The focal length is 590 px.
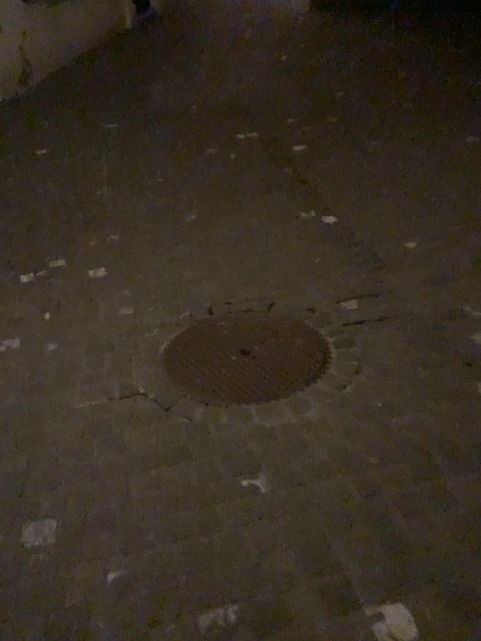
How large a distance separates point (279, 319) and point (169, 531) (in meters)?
1.29

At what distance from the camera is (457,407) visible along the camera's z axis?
2.11 meters

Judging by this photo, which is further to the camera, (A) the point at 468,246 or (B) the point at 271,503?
(A) the point at 468,246

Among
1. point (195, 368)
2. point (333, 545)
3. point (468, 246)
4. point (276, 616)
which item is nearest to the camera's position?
point (276, 616)

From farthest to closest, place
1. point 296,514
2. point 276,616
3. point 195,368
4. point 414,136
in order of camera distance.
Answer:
point 414,136, point 195,368, point 296,514, point 276,616

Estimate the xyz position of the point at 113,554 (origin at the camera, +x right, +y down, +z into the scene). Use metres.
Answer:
(-0.35, 0.65, 1.64)

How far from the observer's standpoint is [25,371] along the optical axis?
2529mm

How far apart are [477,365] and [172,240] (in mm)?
1995

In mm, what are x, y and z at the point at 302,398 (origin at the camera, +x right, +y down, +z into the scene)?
(232, 295, 2220)

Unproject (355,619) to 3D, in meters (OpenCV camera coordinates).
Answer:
(0.28, 0.72, 1.42)

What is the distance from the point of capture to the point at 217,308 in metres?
2.90

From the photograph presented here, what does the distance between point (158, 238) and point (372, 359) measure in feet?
5.85

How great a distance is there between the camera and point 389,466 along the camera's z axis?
1.88 metres

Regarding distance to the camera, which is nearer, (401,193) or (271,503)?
(271,503)

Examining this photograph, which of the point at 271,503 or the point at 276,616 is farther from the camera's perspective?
the point at 271,503

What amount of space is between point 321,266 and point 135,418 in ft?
4.91

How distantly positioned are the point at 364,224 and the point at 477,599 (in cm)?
254

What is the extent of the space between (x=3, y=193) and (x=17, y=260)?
123cm

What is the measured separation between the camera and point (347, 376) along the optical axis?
2329 mm

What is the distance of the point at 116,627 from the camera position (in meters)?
1.45

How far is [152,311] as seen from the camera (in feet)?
9.58

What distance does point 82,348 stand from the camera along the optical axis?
2661mm

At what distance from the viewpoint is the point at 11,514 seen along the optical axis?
1.79 metres
